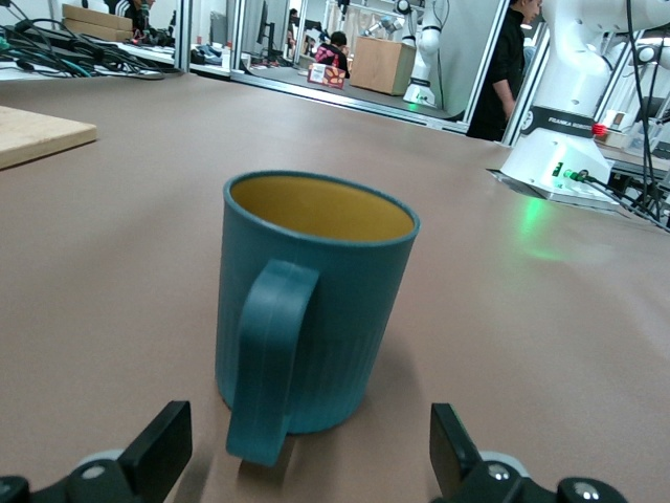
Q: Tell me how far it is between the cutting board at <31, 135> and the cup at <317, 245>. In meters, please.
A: 0.436 m
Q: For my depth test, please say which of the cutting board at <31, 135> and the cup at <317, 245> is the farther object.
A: The cutting board
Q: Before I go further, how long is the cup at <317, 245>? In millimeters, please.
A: 115 mm
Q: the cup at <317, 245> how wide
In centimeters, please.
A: 7.0 cm
